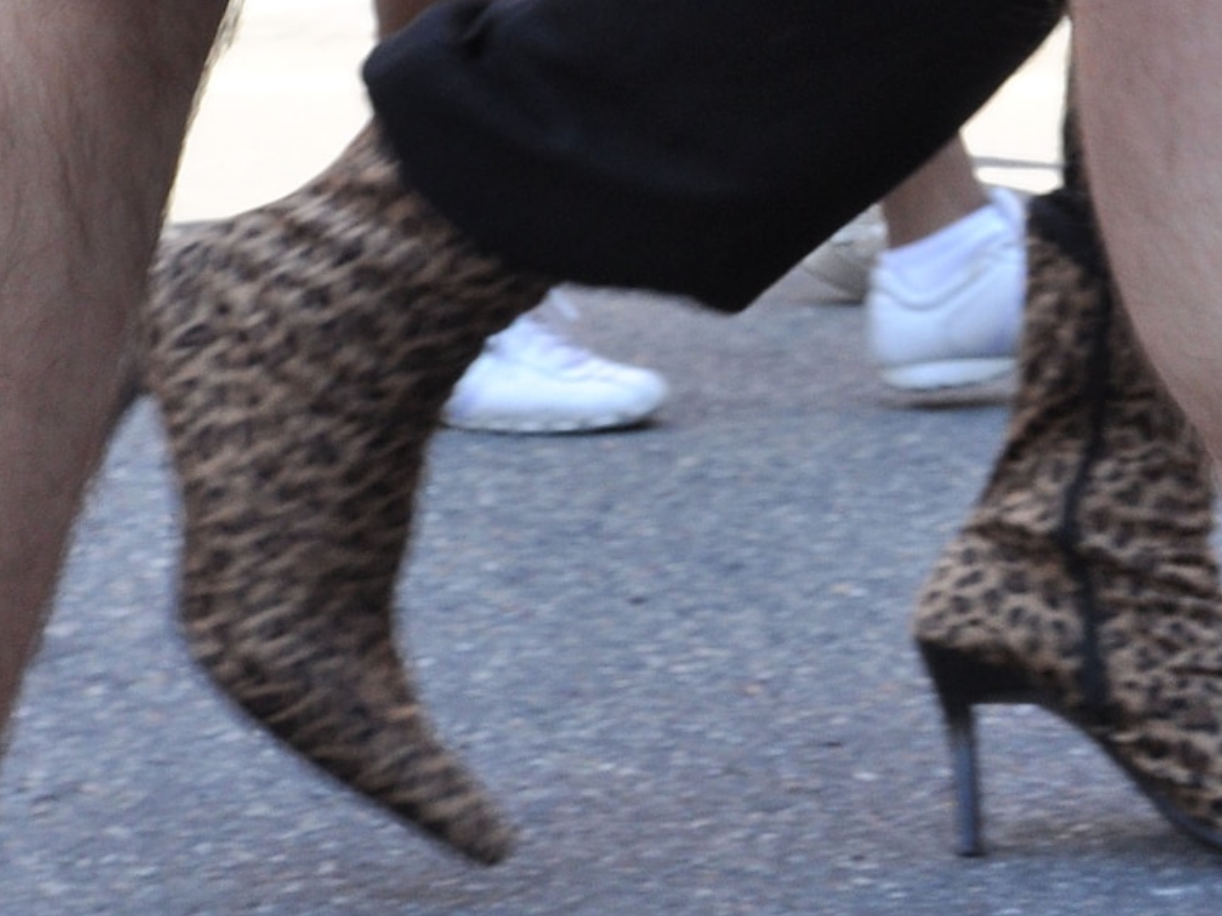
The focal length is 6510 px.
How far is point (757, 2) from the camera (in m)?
2.438
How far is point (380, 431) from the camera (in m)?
2.481
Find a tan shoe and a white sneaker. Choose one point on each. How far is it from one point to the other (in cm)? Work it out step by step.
Tan shoe: pixel (321, 466), depth ≈ 246.7 cm
White sneaker: pixel (551, 380), depth ≈ 377.8 cm
Gap across the image ≈ 10.0 cm
Depth gap = 377.8 − 246.7 = 131.1 cm
Total distance = √(gap across the image² + depth gap²) = √(10.0² + 131.1²) = 131.5 cm
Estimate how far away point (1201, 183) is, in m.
1.921
